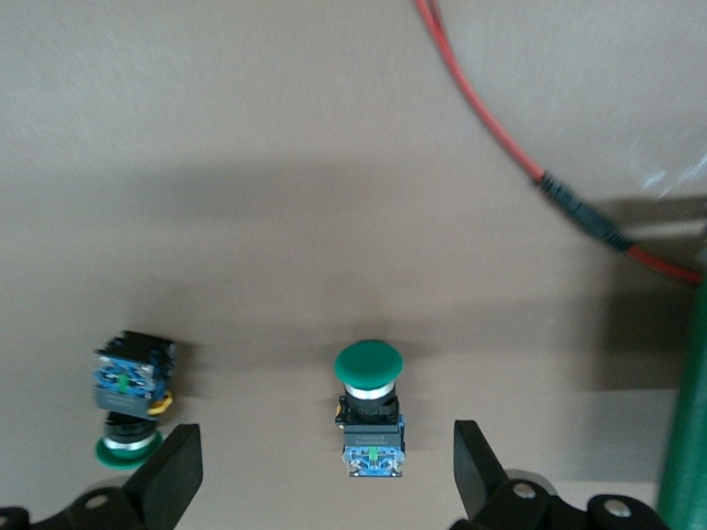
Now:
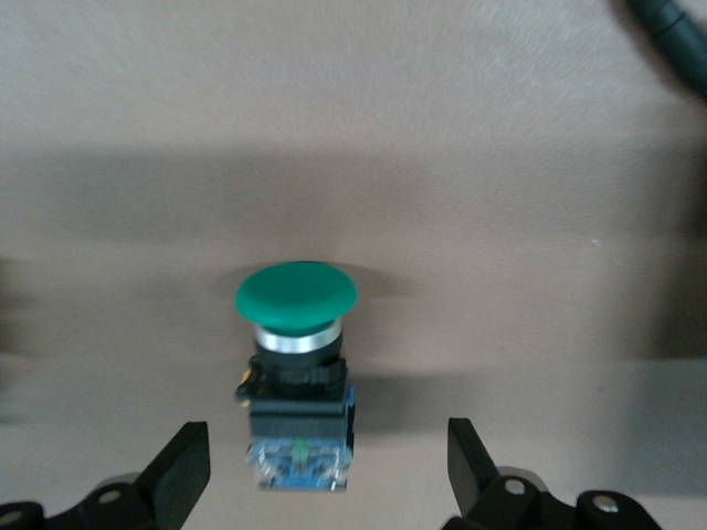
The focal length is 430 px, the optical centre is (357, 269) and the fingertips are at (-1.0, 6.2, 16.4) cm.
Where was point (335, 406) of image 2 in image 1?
[393, 427]
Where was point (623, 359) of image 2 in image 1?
[578, 390]
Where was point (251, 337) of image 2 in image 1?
[342, 388]
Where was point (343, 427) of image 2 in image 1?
[398, 439]
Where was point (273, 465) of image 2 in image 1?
[357, 462]
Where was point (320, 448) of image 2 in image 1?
[385, 452]
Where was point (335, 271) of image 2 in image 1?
[389, 347]
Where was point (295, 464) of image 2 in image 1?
[370, 461]
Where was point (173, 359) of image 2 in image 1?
[293, 398]
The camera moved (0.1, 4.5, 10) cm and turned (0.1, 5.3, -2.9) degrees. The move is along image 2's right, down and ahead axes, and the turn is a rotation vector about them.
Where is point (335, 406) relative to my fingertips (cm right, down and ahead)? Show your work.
In image 1: (393, 427)
Lens distortion: small, but there's too little parallax to triangulate reliably
Estimated depth ≈ 14.2 cm
Right of the camera = (x - centre x) · depth / focal length = (335 - 357) · 14.2 / 430 = -0.7 cm
Down from the camera = (y - centre y) · depth / focal length = (406 - 269) · 14.2 / 430 = 4.5 cm
Offset = (right, down, depth) - fingertips = (-0.7, 4.5, 14.2) - (-1.0, 6.2, 16.4) = (0.3, -1.7, -2.2) cm
Would the fingertips close on that exact spot? no
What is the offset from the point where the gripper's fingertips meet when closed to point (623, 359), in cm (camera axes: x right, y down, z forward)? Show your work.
In image 1: (578, 390)
Lens distortion: small
Corrected for the turn = (578, 390) rotated by (-0.1, -5.3, 2.9) degrees = (524, 395)
Parallax in x = 524 - 623 = -99 px
Pixels from centre = 524 - 357 = 167 px
Depth = (focal length · move right - pixels from centre · move ahead) / parallax = (430 · 0.1 - 167 · 10) / (-99) = (43 - 1670) / (-99) = -1627 / (-99) = 16.4 cm
Right of the camera ≈ 10.3 cm
Down from the camera ≈ 3.5 cm
Offset = (right, down, depth) - fingertips = (10.3, 3.5, 16.4) - (-1.0, 6.2, 16.4) = (11.3, -2.7, 0.0) cm
Would the fingertips close on that exact spot? no
